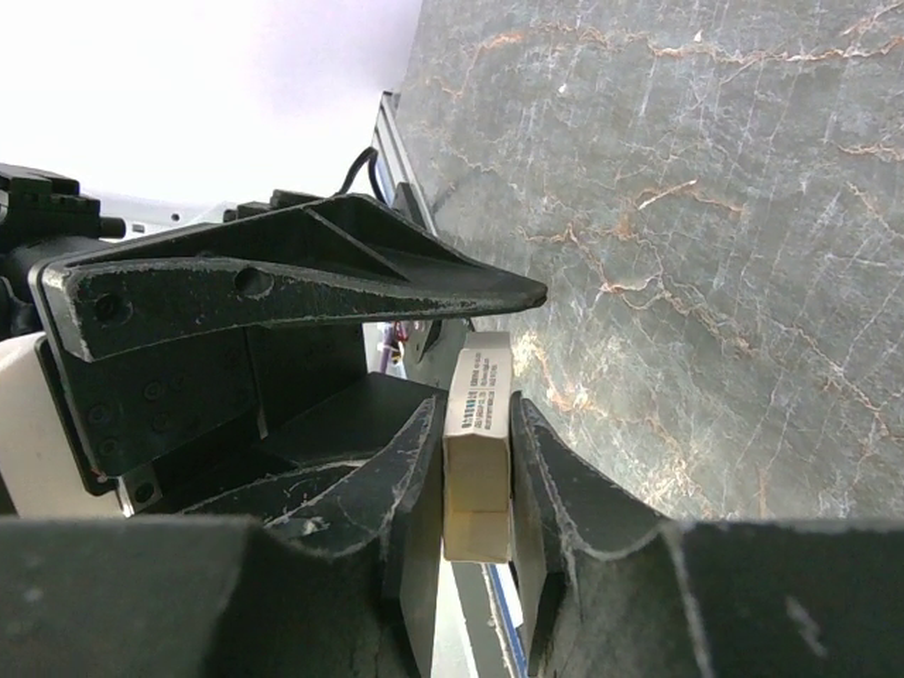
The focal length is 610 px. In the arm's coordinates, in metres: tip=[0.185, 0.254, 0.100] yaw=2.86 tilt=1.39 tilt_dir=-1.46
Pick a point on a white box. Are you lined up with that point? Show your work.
White box: pixel (476, 455)
Spot straight below the gripper: (758, 427)
Error right in the image ≈ 0.022 m, ignoring height (the point only appears left of the landing spot because of the viewpoint)
Error up in the image ≈ -0.012 m
Image right, in the arm's axes = (cos(yaw), sin(yaw)) = (cos(2.86), sin(2.86)) = (-0.961, 0.278)
Image up, in the arm's axes = (-sin(yaw), cos(yaw)) = (-0.278, -0.961)
Move = error right × image right + error up × image up = 0.022 × (-0.961, 0.278) + (-0.012) × (-0.278, -0.961) = (-0.018, 0.018) m
Target = tip + move = (0.185, 0.254) + (-0.018, 0.018) = (0.167, 0.272) m
Distance to move = √((-0.018)² + 0.018²) = 0.025 m
Lined up (within 0.02 m)? 0.025 ≥ 0.02, so no
